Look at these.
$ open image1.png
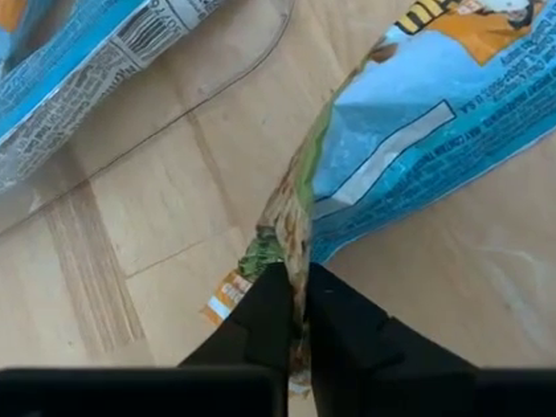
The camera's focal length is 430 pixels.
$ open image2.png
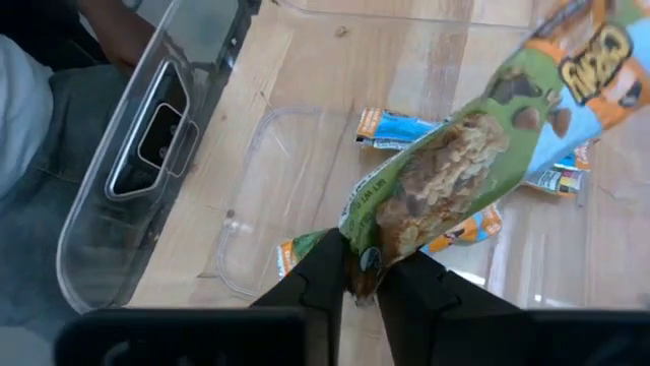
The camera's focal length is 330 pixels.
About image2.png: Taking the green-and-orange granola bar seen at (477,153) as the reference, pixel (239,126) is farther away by 18 cm.
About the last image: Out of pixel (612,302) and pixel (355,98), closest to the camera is pixel (612,302).
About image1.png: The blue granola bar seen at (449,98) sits 9 cm from the camera.
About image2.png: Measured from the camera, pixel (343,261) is 8 cm away.
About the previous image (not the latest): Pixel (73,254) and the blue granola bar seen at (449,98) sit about 13 cm from each other.
